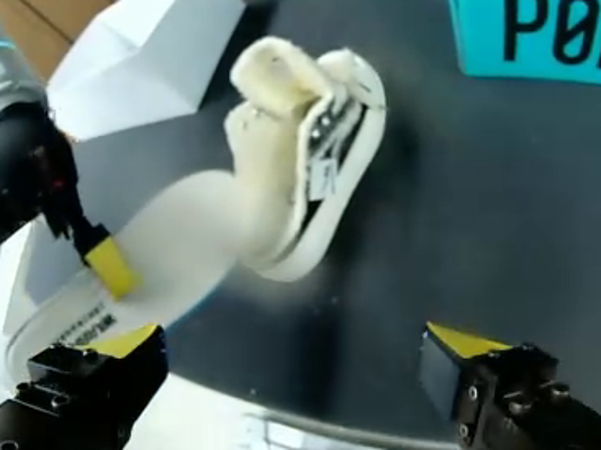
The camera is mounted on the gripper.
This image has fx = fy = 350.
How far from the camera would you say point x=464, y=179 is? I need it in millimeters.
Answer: 301 mm
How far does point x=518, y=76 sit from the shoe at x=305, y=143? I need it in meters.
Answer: 0.268 m
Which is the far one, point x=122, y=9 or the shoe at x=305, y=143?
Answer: point x=122, y=9
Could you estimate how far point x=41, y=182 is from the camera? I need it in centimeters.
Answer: 20.4 cm
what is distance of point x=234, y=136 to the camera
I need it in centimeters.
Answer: 30.7 cm
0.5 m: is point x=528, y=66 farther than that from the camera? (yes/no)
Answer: no
